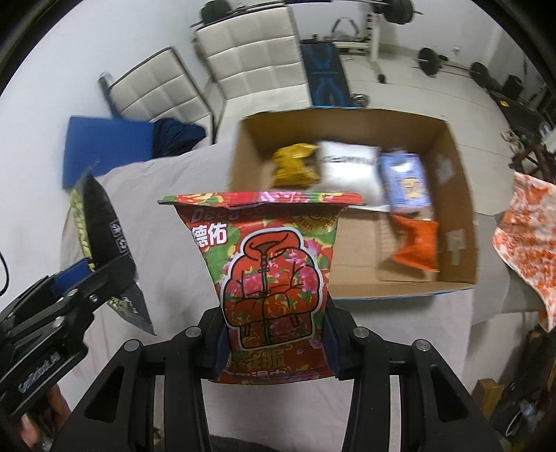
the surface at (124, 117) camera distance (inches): 27
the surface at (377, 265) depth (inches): 12
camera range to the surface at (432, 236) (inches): 11
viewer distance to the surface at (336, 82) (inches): 42
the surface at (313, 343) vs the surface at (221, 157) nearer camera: surface at (313, 343)
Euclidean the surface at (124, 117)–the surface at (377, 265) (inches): 43
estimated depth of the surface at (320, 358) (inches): 4
